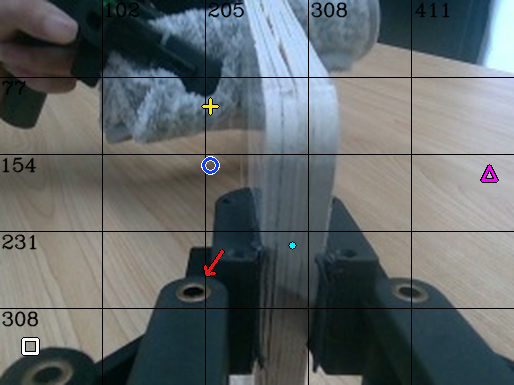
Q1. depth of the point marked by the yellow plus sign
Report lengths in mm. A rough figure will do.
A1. 245 mm

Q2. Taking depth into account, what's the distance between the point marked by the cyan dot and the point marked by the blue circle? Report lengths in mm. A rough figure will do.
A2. 249 mm

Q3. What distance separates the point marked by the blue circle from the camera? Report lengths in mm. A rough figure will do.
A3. 317 mm

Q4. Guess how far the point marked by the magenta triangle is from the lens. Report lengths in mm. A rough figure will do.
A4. 298 mm

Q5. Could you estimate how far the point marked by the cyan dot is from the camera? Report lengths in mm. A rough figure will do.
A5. 74 mm

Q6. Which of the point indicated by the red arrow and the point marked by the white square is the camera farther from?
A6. The point marked by the white square

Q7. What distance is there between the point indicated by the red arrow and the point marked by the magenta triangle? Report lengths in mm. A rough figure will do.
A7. 274 mm

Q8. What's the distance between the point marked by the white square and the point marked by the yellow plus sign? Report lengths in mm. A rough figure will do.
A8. 152 mm

